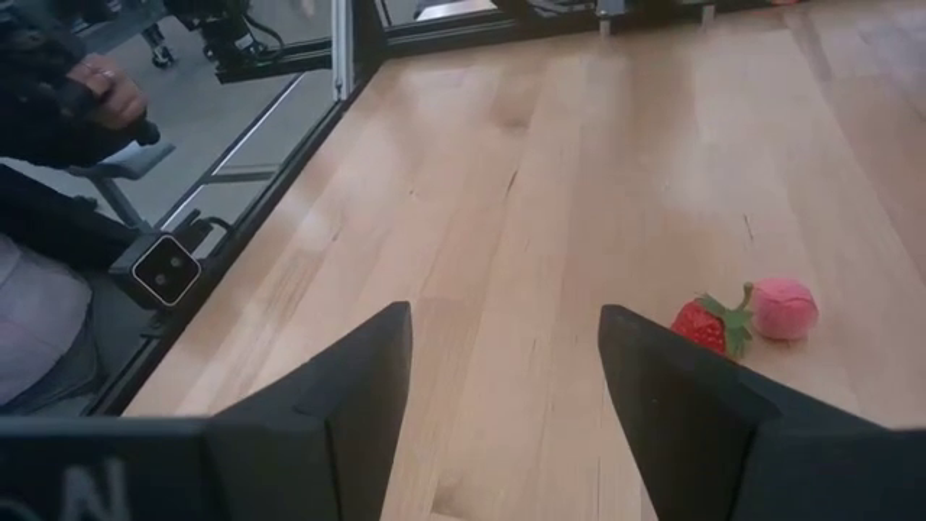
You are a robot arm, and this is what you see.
TCP to the small strawberry at x=705, y=326 along tool axis = 11.2 cm.
